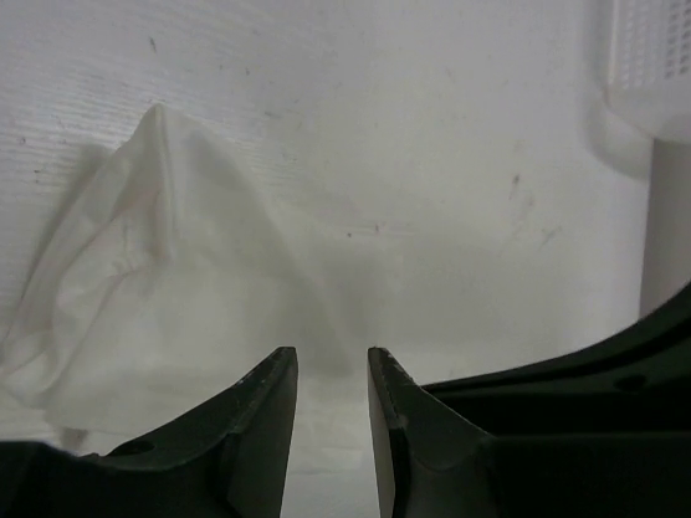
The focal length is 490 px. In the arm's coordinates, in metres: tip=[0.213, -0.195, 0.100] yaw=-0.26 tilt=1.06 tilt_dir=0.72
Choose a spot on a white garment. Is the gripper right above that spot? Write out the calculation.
White garment: pixel (169, 297)
Going straight down, the gripper lands at: (190, 333)
Gap right in the image ≈ -0.009 m
Gap up in the image ≈ 0.016 m
Image right, in the arm's axes = (cos(yaw), sin(yaw)) = (cos(-0.26), sin(-0.26)) = (0.966, -0.257)
Image up, in the arm's axes = (-sin(yaw), cos(yaw)) = (0.257, 0.966)
Move = gap right · image right + gap up · image up = -0.009 · (0.966, -0.257) + 0.016 · (0.257, 0.966) = (-0.005, 0.018) m
Target = tip + move = (0.213, -0.195) + (-0.005, 0.018) = (0.208, -0.177) m
Distance to move = √((-0.005)² + 0.018²) = 0.019 m
Lined up (within 0.02 m)? 0.019 < 0.02, so yes
